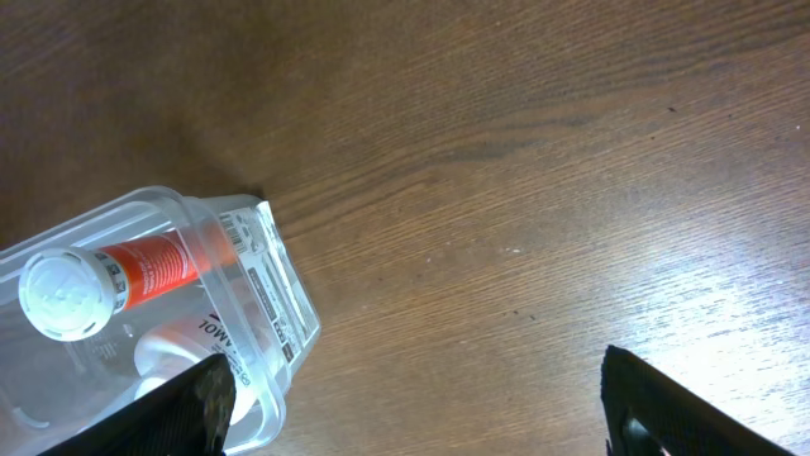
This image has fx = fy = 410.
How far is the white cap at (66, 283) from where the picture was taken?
144 mm.
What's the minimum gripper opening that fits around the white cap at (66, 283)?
33 mm.
